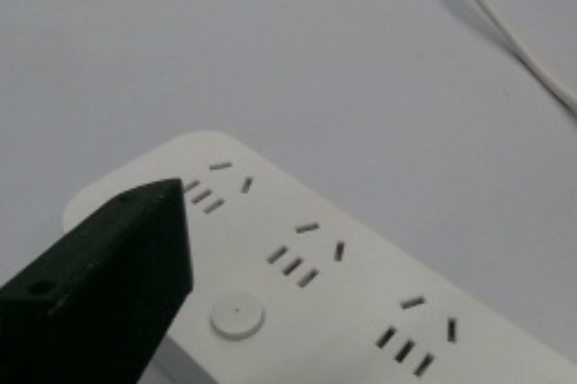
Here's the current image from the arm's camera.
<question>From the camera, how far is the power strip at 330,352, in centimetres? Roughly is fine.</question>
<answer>about 14 cm</answer>
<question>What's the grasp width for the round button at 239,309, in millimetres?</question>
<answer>about 14 mm</answer>
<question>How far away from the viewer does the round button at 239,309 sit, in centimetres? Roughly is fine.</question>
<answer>about 14 cm</answer>
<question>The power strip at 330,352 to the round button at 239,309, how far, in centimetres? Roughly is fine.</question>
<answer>about 3 cm</answer>
